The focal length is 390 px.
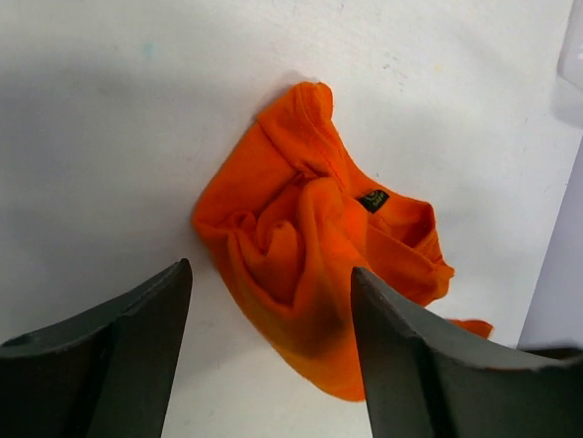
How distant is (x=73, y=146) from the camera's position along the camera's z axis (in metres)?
0.128

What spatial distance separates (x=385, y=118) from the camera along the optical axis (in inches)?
9.61

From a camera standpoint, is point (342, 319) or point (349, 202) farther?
point (349, 202)

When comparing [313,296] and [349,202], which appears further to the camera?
[349,202]

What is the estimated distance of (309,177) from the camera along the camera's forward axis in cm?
18.1

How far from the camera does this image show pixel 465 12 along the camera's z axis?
0.277 meters

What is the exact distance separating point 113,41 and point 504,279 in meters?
0.547

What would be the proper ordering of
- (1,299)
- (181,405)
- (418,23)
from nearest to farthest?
(1,299) < (181,405) < (418,23)

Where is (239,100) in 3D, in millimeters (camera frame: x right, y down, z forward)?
(-22, -51, 168)

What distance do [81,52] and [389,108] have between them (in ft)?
0.583

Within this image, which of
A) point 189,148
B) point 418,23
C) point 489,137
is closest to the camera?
point 189,148

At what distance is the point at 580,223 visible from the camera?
0.682m

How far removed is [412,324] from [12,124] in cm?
12.7

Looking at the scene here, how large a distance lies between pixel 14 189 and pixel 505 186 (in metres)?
0.447

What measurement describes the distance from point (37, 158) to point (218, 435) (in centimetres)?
17.3

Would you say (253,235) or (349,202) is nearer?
(253,235)

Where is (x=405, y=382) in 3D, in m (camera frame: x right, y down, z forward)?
(0.024, 0.035, 0.082)

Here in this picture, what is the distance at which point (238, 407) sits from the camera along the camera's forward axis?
218 millimetres

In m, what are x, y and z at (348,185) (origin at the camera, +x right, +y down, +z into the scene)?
(0.030, -0.017, 0.203)

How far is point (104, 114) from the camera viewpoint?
13.2cm

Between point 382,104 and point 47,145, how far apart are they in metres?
0.183

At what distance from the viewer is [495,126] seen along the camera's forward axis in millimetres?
366

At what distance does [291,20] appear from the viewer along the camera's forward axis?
0.177 metres
